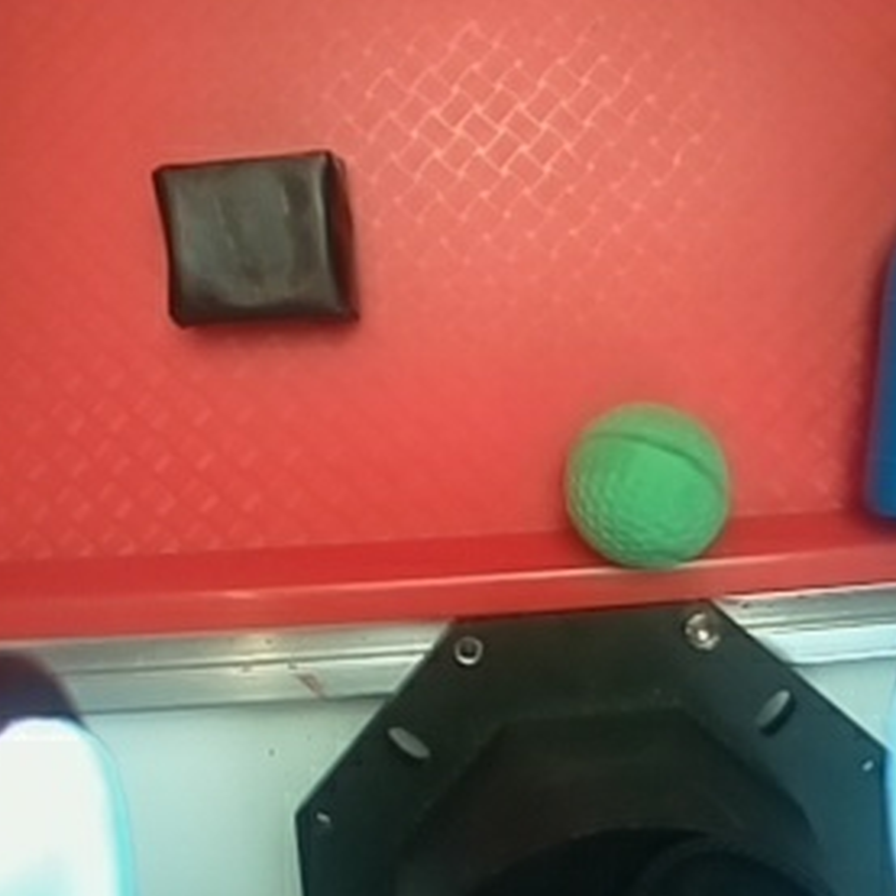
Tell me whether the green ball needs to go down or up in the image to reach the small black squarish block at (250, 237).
up
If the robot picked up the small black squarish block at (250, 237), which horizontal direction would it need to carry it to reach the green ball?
right
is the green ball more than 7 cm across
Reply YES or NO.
NO
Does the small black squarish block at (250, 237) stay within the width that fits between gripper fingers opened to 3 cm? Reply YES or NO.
NO
